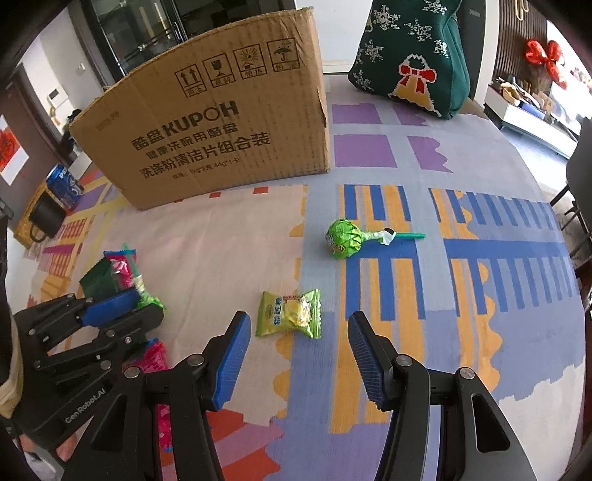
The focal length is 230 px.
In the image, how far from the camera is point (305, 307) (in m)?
0.134

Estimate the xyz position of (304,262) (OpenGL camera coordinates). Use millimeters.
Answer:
(3, -6, -163)

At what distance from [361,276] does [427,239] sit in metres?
0.061

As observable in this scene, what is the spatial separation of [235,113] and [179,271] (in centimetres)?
13.6

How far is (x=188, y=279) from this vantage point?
0.172 meters

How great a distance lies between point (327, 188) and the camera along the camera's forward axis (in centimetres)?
19.3

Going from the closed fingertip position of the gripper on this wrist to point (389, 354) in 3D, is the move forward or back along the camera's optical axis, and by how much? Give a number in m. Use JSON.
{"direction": "back", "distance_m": 0.053}

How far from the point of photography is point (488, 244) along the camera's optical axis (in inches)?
5.62

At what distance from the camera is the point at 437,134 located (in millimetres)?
214

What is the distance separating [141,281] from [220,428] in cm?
12.5

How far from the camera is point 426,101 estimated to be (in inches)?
8.16

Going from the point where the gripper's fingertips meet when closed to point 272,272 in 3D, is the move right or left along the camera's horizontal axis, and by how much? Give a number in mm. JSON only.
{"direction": "left", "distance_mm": 20}

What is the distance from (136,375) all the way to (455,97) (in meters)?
0.376

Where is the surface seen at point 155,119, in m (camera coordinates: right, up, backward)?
(-0.110, 0.104, -0.126)

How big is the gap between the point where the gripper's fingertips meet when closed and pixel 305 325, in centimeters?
0.6

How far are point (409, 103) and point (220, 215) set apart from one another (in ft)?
0.937

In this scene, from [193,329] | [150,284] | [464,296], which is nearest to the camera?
[464,296]

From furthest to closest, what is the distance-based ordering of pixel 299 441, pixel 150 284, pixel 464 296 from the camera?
pixel 150 284
pixel 464 296
pixel 299 441

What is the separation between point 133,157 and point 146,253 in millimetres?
97

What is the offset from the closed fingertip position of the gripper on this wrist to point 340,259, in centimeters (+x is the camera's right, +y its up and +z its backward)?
(2.7, 3.3, -2.9)

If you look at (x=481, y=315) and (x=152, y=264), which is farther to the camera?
(x=152, y=264)

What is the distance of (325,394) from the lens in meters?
0.119

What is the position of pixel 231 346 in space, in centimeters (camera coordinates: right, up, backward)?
(-2.7, -3.6, -8.3)

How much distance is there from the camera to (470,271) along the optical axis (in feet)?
0.449

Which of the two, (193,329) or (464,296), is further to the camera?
(193,329)

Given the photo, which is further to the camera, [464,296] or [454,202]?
[454,202]

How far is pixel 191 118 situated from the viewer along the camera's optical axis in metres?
0.134
